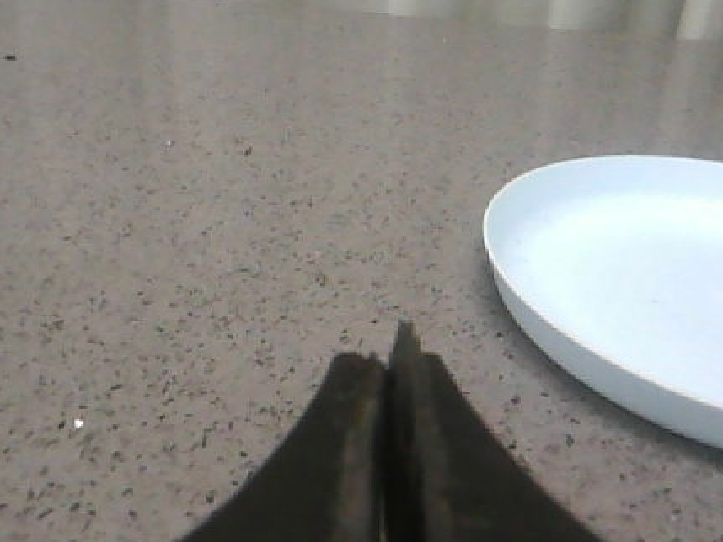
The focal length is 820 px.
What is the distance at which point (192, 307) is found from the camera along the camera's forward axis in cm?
27.2

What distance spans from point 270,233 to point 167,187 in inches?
2.33

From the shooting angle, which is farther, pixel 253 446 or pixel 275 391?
pixel 275 391

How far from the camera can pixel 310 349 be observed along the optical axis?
10.06 inches

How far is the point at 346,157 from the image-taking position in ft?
1.288

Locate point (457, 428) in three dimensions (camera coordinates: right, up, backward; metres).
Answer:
(0.011, -0.018, -0.095)

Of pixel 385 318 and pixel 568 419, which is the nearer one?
pixel 568 419

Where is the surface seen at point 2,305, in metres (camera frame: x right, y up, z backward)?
(-0.112, -0.011, -0.266)

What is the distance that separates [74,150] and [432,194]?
16.3 cm

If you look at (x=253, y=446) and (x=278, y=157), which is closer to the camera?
(x=253, y=446)

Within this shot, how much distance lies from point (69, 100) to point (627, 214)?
0.948ft

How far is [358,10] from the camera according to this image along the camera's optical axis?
68.5 centimetres

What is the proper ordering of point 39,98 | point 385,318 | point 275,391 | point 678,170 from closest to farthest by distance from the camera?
point 275,391 < point 385,318 < point 678,170 < point 39,98

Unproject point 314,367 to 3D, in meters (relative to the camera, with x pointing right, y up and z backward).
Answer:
(-0.014, -0.029, -0.247)

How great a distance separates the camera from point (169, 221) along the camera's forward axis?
0.324 meters

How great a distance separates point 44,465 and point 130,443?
0.066ft

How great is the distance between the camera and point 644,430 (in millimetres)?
233

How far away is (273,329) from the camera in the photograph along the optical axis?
0.263 meters

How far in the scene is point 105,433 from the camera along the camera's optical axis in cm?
21.8

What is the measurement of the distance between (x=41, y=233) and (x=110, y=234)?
0.079ft

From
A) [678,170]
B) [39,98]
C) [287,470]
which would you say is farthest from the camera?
[39,98]

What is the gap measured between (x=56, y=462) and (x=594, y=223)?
0.735 ft

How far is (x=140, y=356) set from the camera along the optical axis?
24.7cm
